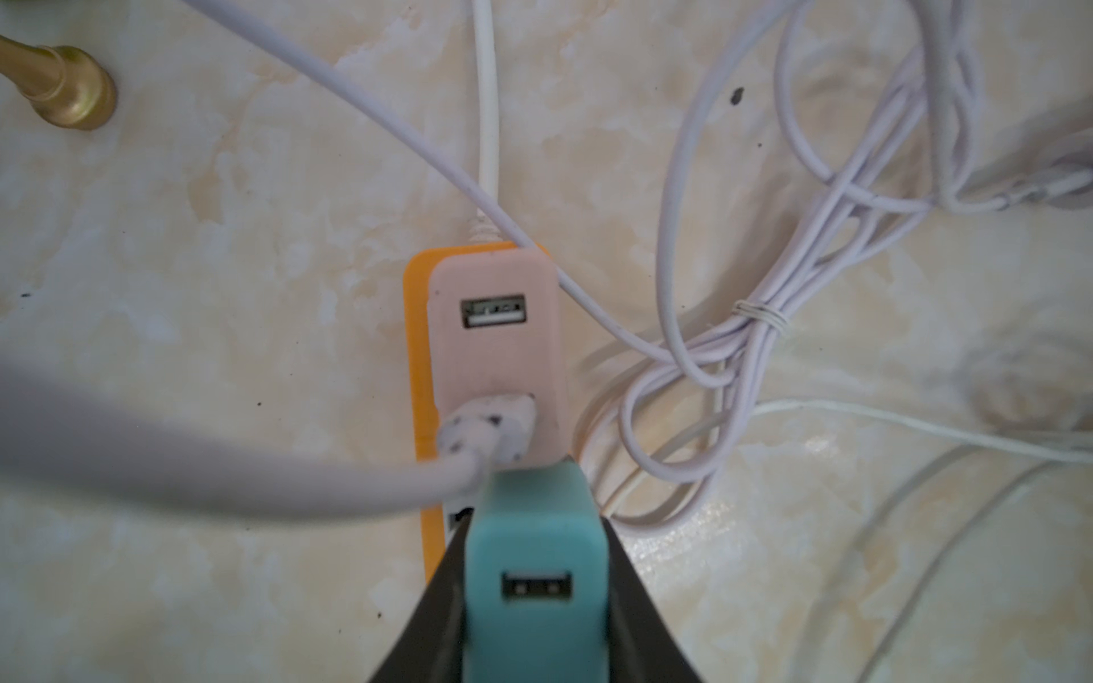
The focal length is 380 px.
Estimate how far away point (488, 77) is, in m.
0.14
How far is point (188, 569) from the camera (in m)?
0.15
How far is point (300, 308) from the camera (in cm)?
15.0
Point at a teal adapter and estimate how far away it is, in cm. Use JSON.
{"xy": [537, 539], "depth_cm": 6.5}
